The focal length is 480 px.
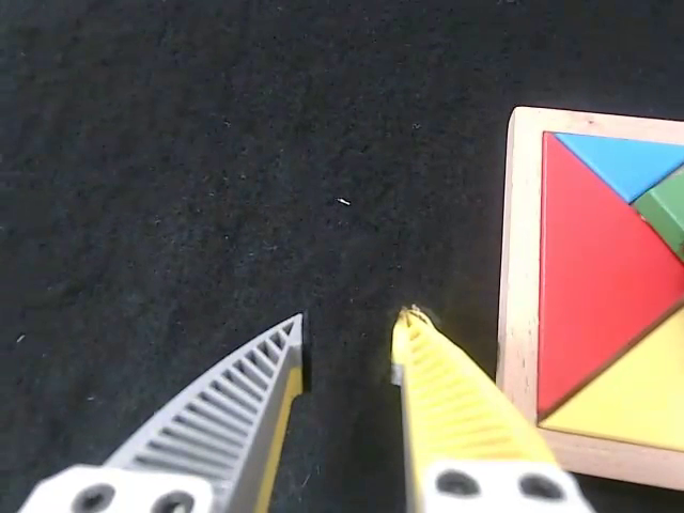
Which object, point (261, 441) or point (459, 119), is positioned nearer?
point (261, 441)

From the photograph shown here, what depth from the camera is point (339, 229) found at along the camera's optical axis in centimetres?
16.8

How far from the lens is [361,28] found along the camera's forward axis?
7.77 inches

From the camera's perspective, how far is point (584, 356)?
14.2 cm

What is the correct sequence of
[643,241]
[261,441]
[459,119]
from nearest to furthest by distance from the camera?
1. [261,441]
2. [643,241]
3. [459,119]

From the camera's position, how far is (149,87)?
19.5cm

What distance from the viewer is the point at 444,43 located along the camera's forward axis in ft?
0.630

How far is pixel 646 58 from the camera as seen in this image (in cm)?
18.3

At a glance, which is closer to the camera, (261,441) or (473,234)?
(261,441)

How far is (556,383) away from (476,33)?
0.441 feet

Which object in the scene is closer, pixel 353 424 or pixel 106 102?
pixel 353 424

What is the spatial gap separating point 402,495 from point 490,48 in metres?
0.162

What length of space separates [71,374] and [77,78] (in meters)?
0.119

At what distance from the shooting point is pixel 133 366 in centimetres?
15.7

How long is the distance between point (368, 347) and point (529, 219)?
67 mm

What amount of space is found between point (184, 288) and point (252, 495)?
9.1 cm

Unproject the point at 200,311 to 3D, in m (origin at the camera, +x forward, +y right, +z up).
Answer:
(0.162, -0.043, -0.020)

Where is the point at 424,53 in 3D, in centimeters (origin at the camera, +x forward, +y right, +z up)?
(19.1, 3.7, 7.7)

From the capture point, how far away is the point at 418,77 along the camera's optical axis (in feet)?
0.615

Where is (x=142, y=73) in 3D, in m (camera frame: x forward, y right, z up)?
(0.197, -0.076, 0.071)

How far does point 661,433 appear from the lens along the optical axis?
0.439ft

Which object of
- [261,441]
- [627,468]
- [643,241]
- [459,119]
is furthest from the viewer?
[459,119]

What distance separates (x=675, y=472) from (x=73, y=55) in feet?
0.840
